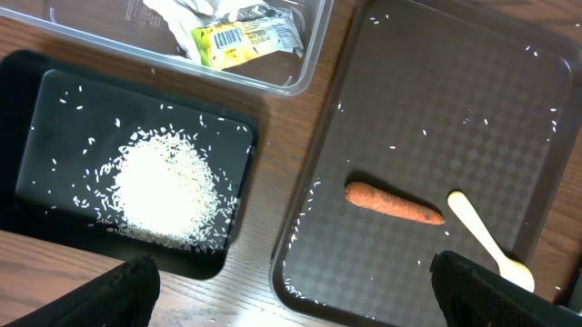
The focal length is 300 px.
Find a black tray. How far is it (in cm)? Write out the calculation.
Position in the image: (457, 77)
Endpoints: (316, 135), (546, 213)
Size in the image = √((546 − 316)² + (213 − 135)²) = 243 px
Real size ≈ 30.5 cm
Depth = focal length × real size ÷ size in the image = 300 × 30.5 ÷ 243 = 37.7 cm
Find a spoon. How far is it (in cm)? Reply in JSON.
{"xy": [514, 272], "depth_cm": 35.2}
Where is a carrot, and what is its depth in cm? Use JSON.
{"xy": [365, 195], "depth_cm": 33.3}
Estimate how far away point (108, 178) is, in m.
0.343
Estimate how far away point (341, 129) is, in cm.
35.2
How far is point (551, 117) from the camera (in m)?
0.362
